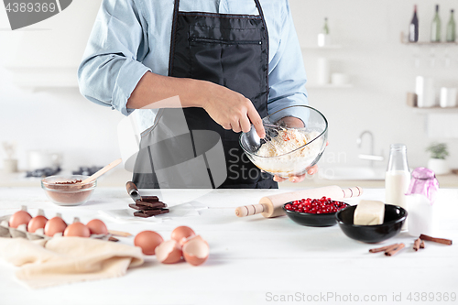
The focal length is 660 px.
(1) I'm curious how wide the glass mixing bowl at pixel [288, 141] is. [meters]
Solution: For the glass mixing bowl at pixel [288, 141], the width is 0.24 m.
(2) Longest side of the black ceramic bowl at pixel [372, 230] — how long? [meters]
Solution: The longest visible dimension of the black ceramic bowl at pixel [372, 230] is 0.16 m.
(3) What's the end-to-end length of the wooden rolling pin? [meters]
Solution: At full length, the wooden rolling pin measures close to 0.35 m.
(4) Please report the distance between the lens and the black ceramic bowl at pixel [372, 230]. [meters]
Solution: The camera sees the black ceramic bowl at pixel [372, 230] at a depth of 1.56 m.
